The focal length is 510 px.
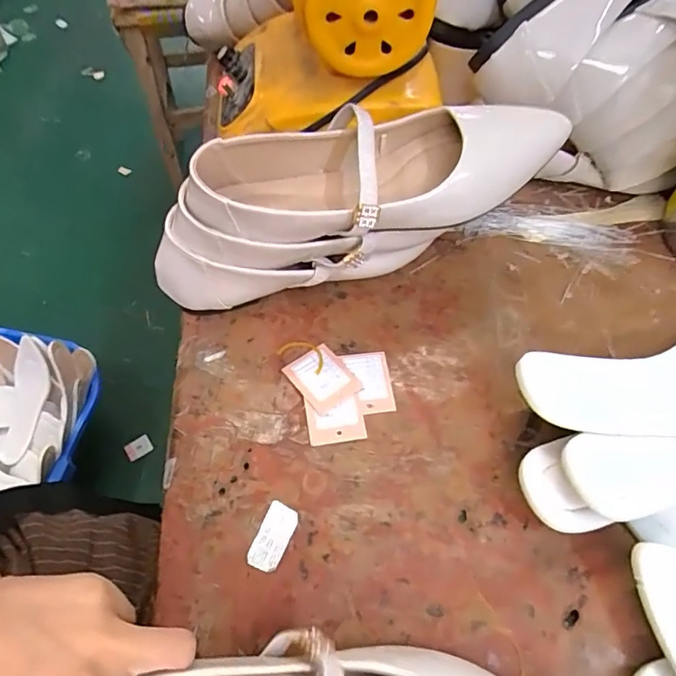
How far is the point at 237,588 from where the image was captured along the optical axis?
0.30 m

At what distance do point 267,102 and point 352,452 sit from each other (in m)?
0.30

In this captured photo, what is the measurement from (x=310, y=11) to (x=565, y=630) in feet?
1.42

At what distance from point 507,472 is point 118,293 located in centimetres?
158.5

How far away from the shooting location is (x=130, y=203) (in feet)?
5.24

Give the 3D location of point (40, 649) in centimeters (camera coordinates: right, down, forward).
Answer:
(-11.8, 12.4, 20.1)

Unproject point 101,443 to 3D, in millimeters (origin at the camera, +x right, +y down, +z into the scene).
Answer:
(-495, 220, 1061)

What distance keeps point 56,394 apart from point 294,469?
0.87m

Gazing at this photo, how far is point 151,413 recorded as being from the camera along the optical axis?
1086mm

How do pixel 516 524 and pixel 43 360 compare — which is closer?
pixel 516 524

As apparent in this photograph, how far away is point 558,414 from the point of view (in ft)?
1.03

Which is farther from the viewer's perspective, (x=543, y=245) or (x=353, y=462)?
(x=543, y=245)

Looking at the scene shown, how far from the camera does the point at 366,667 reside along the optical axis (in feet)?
0.83

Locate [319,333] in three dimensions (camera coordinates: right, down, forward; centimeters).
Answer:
(-1.5, -0.3, 39.3)

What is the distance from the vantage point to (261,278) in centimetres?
36.7

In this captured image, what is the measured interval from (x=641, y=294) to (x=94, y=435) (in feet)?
3.38

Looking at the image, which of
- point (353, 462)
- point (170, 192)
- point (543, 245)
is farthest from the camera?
point (170, 192)

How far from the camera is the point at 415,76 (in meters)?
0.44

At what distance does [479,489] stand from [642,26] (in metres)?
0.36

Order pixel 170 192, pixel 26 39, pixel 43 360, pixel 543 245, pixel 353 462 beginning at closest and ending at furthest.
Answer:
pixel 353 462 < pixel 543 245 < pixel 43 360 < pixel 170 192 < pixel 26 39

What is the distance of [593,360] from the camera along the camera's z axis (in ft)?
1.13

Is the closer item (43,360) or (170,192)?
(43,360)

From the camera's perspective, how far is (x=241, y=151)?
0.34m
